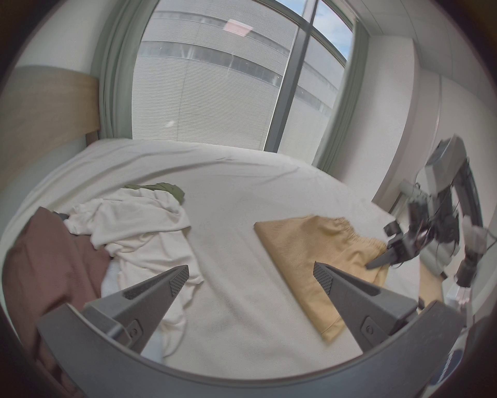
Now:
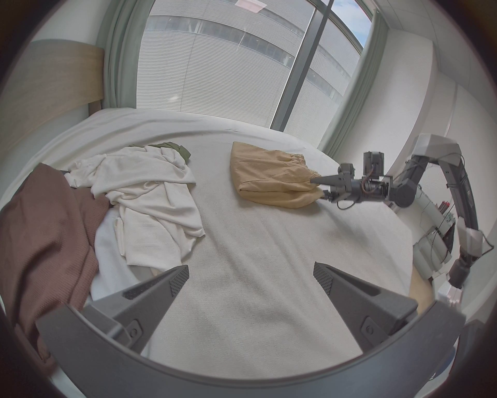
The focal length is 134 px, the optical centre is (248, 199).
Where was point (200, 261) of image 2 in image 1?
[201, 307]
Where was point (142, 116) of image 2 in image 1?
[137, 148]
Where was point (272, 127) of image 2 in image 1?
[265, 148]
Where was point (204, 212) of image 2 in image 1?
[201, 256]
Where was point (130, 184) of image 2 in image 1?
[127, 236]
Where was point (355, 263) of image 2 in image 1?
hidden
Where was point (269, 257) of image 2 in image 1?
[267, 297]
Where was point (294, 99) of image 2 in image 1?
[284, 118]
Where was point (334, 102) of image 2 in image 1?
[323, 116]
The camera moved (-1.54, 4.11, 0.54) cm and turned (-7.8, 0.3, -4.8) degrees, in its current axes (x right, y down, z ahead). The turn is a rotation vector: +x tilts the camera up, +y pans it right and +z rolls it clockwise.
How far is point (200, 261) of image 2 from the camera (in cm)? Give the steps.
In image 1: (201, 307)
Lens distortion: too large to triangulate
Depth ~ 16.2 cm
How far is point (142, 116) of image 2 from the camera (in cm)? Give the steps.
In image 1: (137, 148)
Lens distortion: too large to triangulate
Depth ~ 52.5 cm
